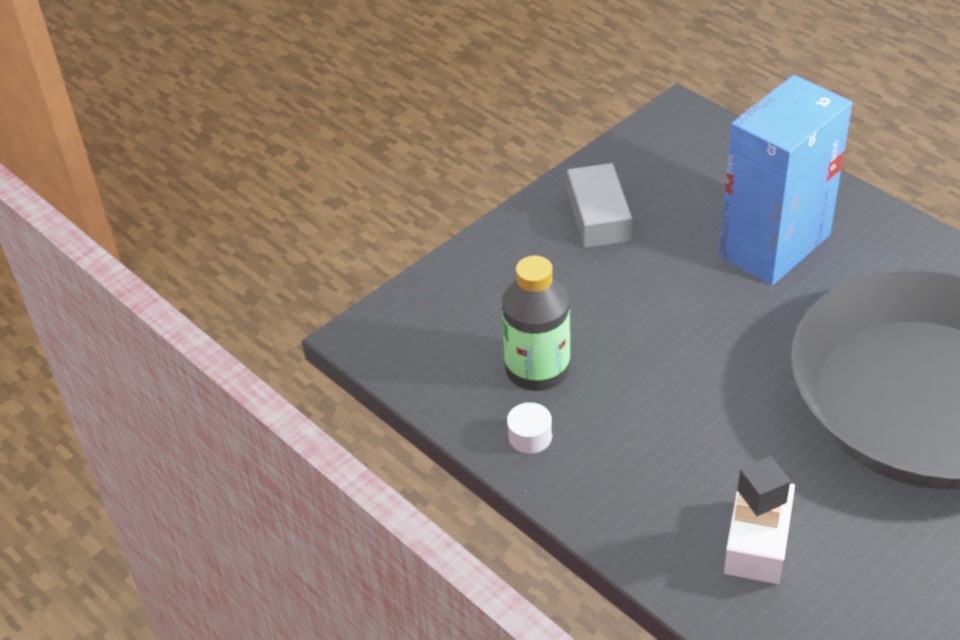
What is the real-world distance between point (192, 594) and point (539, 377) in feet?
1.151

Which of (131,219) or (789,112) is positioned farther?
(131,219)

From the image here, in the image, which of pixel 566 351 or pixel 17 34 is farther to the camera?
pixel 17 34

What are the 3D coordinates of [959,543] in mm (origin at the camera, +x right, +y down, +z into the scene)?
(383, 178, 1144)

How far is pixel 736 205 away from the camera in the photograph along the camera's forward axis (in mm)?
1329

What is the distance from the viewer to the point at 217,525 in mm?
1027

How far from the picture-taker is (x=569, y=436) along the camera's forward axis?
1.241m

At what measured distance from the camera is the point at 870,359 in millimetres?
1280

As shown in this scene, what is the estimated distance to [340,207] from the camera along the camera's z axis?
2.894 m

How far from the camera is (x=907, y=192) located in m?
2.839

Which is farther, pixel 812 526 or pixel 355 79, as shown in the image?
pixel 355 79

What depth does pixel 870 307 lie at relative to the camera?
4.272ft

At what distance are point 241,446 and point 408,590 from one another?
0.507ft

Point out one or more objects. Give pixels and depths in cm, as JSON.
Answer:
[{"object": "cap", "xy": [529, 428], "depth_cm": 121.9}, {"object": "block", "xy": [599, 205], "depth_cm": 140.1}]

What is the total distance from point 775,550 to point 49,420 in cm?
173.7

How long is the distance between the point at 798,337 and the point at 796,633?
275 millimetres

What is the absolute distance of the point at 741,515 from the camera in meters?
1.120

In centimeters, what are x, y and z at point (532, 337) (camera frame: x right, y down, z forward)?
(4.5, 1.5, 122.9)
